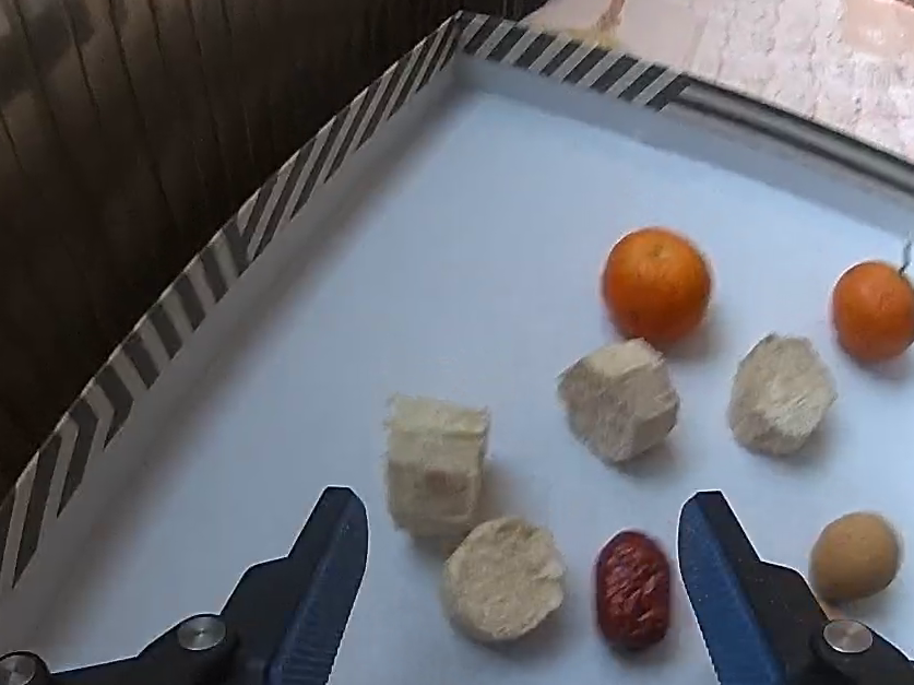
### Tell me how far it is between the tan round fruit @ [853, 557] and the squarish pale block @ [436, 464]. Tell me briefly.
0.104 m or so.

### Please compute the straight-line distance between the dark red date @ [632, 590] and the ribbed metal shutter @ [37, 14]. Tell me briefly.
My estimate is 0.278 m.

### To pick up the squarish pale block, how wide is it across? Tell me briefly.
I'd say 0.021 m.

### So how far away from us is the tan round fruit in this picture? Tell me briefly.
I'd estimate 0.146 m.

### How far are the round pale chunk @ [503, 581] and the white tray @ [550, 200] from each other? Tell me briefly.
Roughly 0.146 m.

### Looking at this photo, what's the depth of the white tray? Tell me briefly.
The white tray sits about 0.241 m away.

